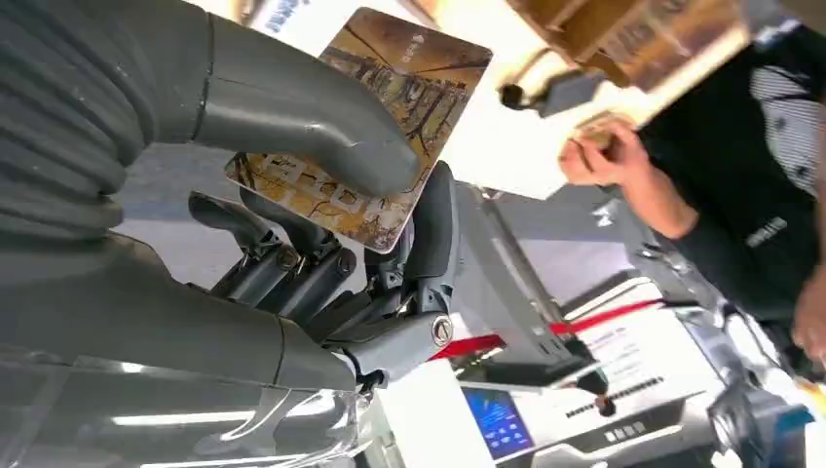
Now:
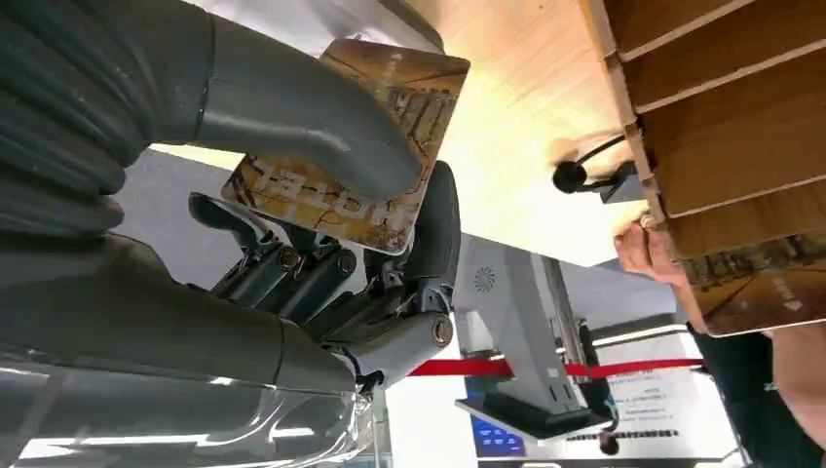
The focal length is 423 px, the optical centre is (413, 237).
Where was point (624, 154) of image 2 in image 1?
[549, 70]
